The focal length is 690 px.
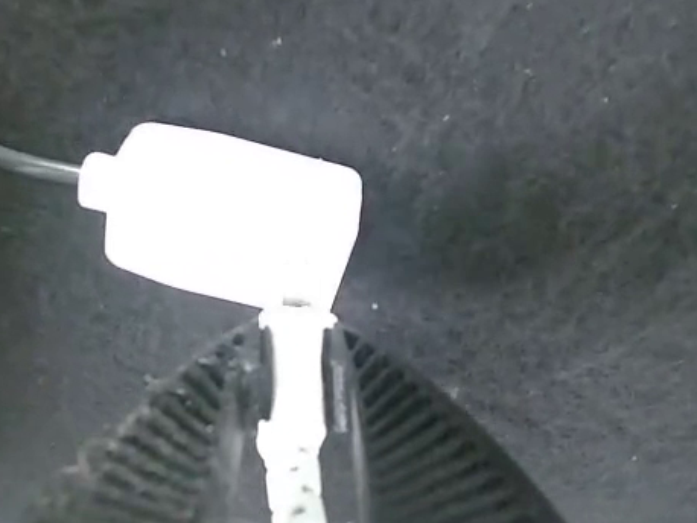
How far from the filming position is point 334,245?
0.141m

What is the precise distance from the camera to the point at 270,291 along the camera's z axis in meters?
0.144

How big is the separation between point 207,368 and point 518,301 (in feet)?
0.260

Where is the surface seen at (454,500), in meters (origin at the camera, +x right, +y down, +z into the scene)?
(0.013, 0.031, 0.089)

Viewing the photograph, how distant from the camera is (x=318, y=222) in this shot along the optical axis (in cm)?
13.9

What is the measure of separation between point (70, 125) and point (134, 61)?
0.070 feet

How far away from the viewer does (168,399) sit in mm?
107

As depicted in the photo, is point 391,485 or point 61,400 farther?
point 61,400

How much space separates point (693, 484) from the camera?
0.196m

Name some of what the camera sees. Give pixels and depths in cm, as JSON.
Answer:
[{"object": "slim white plug", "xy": [294, 432], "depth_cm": 12.9}, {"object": "white outlet socket", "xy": [230, 218], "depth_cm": 14.0}]

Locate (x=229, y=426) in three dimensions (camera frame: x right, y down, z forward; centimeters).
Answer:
(-1.8, 2.5, 10.5)

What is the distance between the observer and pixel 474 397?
18.2cm

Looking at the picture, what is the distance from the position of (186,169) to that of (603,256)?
0.301ft

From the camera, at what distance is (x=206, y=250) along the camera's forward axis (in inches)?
5.63

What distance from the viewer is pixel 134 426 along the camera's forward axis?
0.100 meters

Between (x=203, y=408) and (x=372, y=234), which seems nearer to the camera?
(x=203, y=408)

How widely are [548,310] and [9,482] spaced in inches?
6.67

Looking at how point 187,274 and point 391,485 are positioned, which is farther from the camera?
point 187,274
